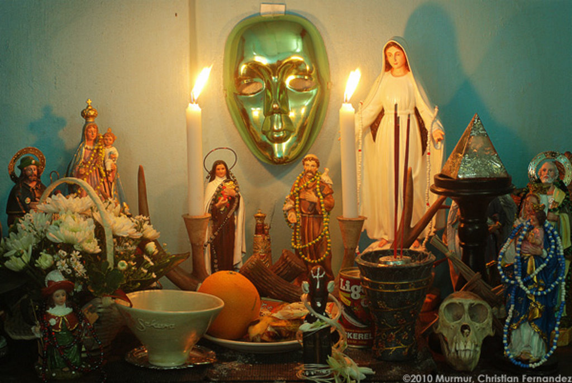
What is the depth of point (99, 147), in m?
1.621
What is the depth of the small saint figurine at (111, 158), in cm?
163.3
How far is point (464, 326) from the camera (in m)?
1.144
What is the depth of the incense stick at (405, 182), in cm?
118.8
